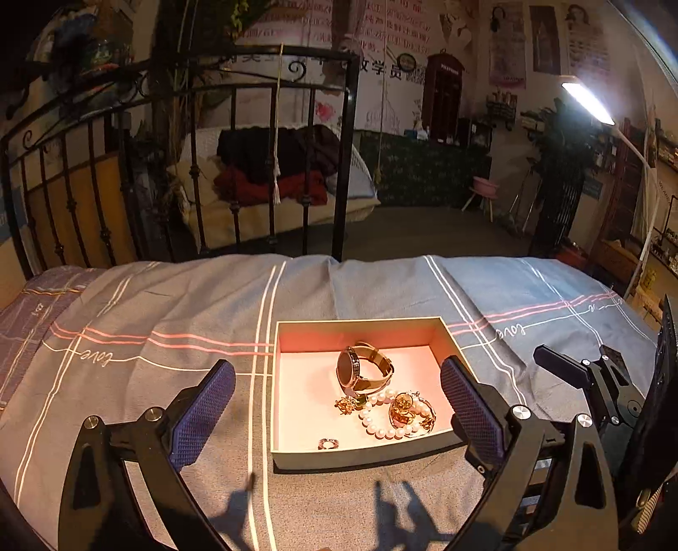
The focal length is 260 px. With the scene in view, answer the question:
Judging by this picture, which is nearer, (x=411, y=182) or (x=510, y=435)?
(x=510, y=435)

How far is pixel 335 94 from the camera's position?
1.995 meters

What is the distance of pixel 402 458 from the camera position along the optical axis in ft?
0.645

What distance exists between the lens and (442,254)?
5.551 feet

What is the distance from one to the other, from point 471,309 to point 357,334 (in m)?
0.220

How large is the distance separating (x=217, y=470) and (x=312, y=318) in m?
0.230

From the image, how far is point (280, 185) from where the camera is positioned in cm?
124.4

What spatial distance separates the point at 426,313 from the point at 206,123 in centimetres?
237.8

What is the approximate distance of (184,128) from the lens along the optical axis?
1285 millimetres

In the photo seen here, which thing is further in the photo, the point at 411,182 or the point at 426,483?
the point at 411,182

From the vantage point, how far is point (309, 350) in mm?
302

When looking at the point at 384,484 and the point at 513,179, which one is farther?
the point at 513,179

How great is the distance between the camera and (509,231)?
2.310m

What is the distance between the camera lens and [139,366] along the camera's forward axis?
0.739ft

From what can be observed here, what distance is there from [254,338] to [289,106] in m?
2.387

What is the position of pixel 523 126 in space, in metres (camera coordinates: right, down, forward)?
(2.093, -1.801, 1.974)

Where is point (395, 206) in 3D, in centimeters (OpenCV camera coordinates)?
(56.6, -78.5, 246.2)

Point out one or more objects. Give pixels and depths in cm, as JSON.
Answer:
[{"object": "box", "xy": [360, 456], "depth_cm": 17.4}, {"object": "quilted bedspread", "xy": [170, 305], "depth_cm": 32.2}]
